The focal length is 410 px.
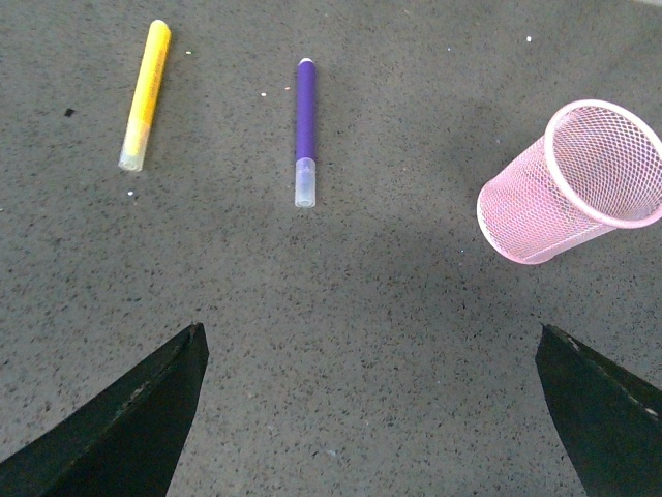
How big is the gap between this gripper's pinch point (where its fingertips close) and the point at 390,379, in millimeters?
189

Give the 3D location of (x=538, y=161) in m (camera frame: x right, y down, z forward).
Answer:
(0.130, -0.059, 0.257)

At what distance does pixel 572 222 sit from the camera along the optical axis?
9.69 inches

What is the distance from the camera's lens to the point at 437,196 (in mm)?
330

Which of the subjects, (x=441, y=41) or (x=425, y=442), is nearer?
(x=425, y=442)

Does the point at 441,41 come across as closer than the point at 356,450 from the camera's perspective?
No

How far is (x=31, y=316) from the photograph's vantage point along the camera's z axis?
253 mm

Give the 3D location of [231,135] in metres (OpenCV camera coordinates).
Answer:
(-0.077, -0.092, 0.318)

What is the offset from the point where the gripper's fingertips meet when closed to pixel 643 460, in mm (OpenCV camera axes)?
(45, 14, -31)

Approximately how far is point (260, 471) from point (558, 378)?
20.7 centimetres

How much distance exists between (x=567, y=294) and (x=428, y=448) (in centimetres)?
16.3

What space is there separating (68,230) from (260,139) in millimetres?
148

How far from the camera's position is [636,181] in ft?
0.879

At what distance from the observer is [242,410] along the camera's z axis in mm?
255

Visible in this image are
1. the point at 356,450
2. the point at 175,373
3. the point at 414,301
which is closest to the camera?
the point at 175,373

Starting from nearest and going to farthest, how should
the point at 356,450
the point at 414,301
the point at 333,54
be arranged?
the point at 356,450
the point at 414,301
the point at 333,54

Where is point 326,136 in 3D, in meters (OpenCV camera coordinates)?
(-0.004, -0.095, 0.332)

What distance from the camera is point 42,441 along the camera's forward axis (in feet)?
0.205

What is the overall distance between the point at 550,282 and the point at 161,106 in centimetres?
33.1

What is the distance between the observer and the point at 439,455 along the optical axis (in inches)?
10.46

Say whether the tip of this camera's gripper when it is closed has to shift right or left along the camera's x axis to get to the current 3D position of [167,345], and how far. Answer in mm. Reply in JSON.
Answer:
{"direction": "left", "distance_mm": 44}

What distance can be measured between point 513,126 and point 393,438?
283mm

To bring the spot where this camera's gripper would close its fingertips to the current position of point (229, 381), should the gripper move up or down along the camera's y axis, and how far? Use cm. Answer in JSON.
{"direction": "down", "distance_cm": 5.9}

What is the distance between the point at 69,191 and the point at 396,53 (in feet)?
0.957

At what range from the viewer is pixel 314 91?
33.4cm

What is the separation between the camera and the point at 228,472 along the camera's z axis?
0.797 feet

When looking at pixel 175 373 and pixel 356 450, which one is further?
pixel 356 450
